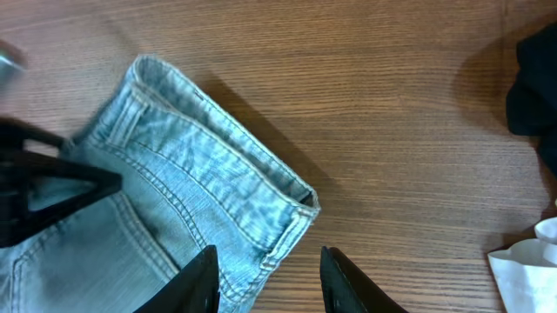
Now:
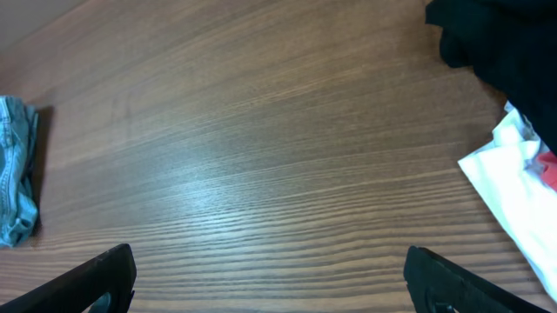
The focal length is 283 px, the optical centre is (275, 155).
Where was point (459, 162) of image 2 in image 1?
[491, 258]
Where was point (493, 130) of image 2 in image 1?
[537, 230]
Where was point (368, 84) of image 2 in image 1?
[404, 127]
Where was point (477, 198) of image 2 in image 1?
[496, 297]
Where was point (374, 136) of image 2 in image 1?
[398, 201]
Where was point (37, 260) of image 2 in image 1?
out of view
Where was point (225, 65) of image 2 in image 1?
[193, 33]
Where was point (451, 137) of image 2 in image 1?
[487, 222]
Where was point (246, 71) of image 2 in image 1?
[227, 55]
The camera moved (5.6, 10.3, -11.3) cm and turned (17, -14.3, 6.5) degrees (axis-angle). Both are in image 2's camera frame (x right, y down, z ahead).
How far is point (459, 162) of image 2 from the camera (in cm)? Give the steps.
Match in image 1: (491, 258)
Lens distortion: small
Without the rotation = (491, 258) rotated by (-17, 14.3, -6.5) degrees = (724, 379)
Parallax in x = 724 - 459 = 265 px
Pixels from centre = 724 - 275 = 449 px
Depth = (focal length * move right - pixels from centre * move ahead) / parallax = (283 * 5.6 - 449 * (-11.3)) / 265 = (1584.8 - (-5073.7)) / 265 = 6658.5 / 265 = 25.1 cm
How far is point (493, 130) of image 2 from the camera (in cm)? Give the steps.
Match in image 1: (537, 230)
Lens distortion: small
Without the rotation = (537, 230) rotated by (-17, 14.3, -6.5) degrees = (796, 329)
Parallax in x = 796 - 493 = 303 px
Pixels from centre = 796 - 275 = 521 px
Depth = (focal length * move right - pixels from centre * move ahead) / parallax = (283 * 5.6 - 521 * (-11.3)) / 303 = (1584.8 - (-5887.3)) / 303 = 7472.1 / 303 = 24.7 cm
